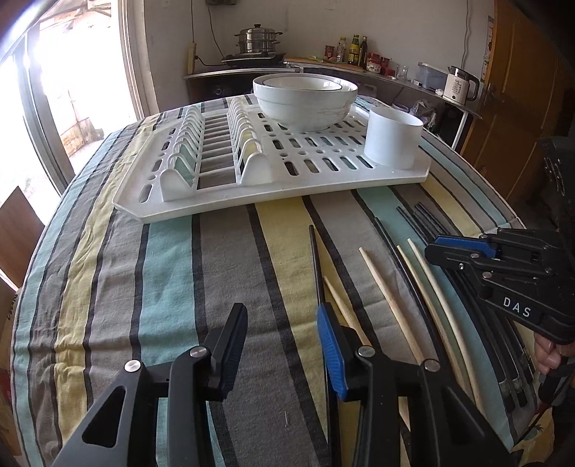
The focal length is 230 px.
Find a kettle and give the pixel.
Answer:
(462, 85)

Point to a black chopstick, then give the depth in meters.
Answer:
(314,257), 0.169 meters

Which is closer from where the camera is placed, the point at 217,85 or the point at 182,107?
the point at 182,107

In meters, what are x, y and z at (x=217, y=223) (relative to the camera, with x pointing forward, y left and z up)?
(0.190, 0.061, 0.009)

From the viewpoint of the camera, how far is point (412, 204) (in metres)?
0.220

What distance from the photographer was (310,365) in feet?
0.381

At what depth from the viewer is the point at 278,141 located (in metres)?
0.291

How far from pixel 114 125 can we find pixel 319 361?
188.4cm

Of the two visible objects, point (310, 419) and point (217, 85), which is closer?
point (310, 419)

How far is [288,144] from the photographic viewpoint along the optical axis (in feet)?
0.920

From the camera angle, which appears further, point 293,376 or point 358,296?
point 358,296

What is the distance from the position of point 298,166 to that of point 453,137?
1.515 m

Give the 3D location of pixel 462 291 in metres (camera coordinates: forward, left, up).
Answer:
(0.149, -0.154, -0.047)

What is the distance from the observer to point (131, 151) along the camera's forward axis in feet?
1.009

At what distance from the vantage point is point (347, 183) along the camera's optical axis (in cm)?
20.8

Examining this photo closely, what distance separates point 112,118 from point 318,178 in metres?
1.783

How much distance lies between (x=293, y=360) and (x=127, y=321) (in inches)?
4.81

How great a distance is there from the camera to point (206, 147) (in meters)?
0.279

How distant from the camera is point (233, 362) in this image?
0.076 m
